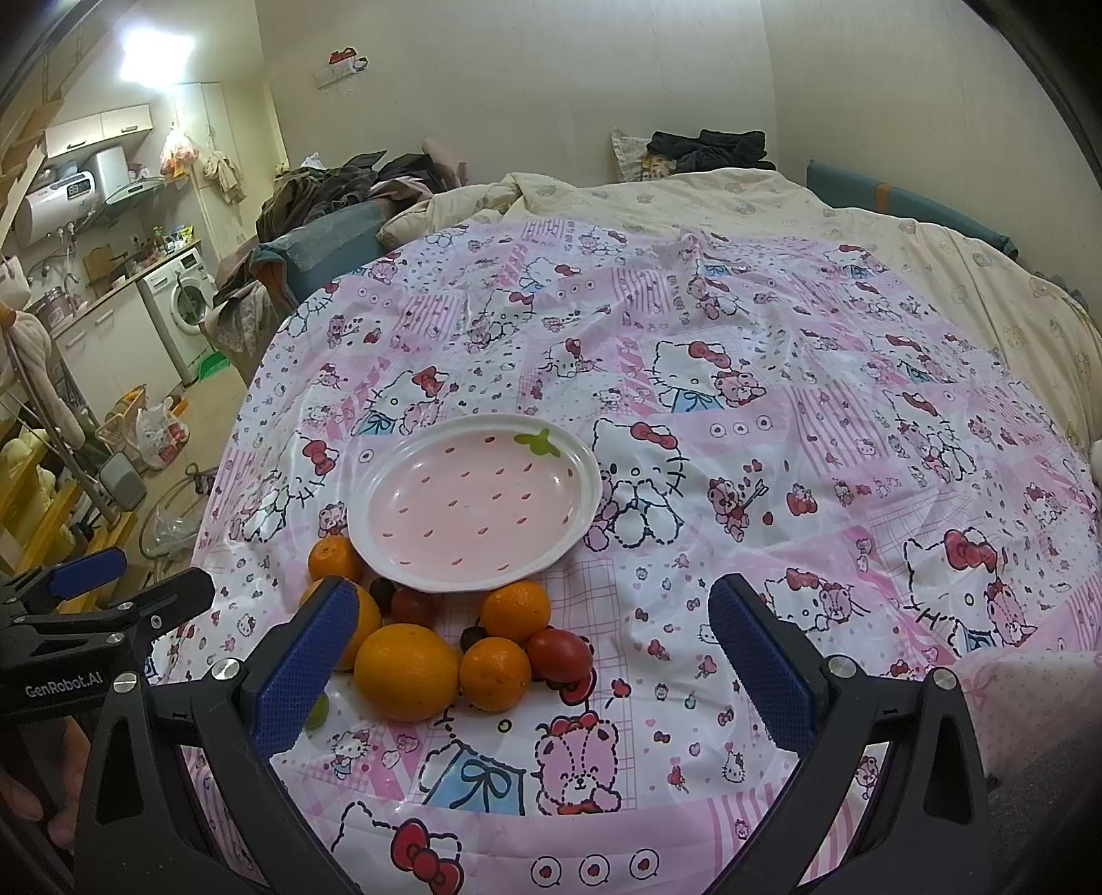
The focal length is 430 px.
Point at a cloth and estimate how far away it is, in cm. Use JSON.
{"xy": [791, 482], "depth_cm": 30.2}
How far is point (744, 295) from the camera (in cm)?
52.8
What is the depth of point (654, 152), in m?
1.219
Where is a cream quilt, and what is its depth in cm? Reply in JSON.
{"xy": [757, 200], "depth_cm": 92.4}
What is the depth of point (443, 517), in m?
0.337
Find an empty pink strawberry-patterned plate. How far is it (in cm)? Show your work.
Position in the image: (476, 498)
Opposite edges: (352, 542), (598, 465)
Size in pixels = √((598 − 352)² + (542 − 465)²) = 258 px
Actual size ≈ 19.6 cm
Depth = focal length × actual size / size in pixels = 430 × 19.6 / 258 = 32.7 cm
